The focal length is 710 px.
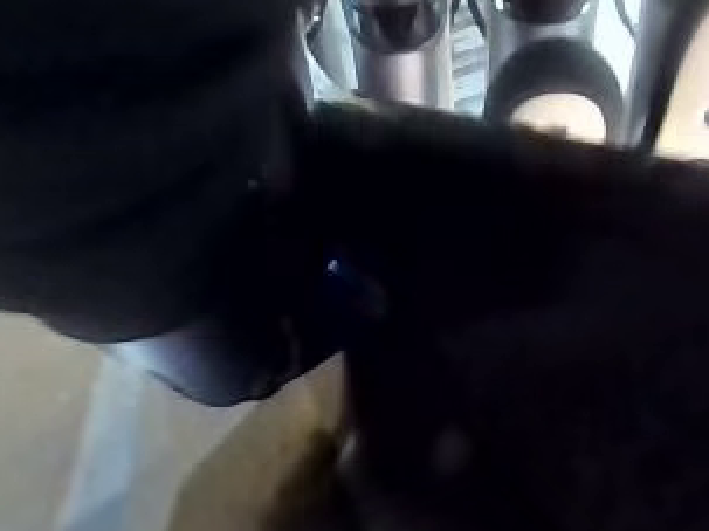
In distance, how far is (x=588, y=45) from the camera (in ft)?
0.351

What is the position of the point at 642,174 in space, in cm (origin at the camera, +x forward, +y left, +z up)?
(6.4, -2.7, 0.9)

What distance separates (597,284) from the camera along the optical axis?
0.069m

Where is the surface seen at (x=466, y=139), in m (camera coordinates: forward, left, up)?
(0.082, -0.013, 0.015)

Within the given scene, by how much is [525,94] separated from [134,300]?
0.216ft

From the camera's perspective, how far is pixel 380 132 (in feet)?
0.302

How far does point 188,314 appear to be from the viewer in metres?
0.082

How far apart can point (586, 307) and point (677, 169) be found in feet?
0.055

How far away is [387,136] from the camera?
3.59 inches

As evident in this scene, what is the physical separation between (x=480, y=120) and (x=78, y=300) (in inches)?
1.85

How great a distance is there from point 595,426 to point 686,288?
1.8 cm

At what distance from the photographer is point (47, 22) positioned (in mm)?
51

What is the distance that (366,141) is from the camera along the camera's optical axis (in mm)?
93

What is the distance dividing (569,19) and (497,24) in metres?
0.012

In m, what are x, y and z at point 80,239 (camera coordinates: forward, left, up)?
(0.068, 0.024, 0.002)

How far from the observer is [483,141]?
0.080m

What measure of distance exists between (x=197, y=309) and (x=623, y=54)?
82mm

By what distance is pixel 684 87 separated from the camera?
0.095 meters
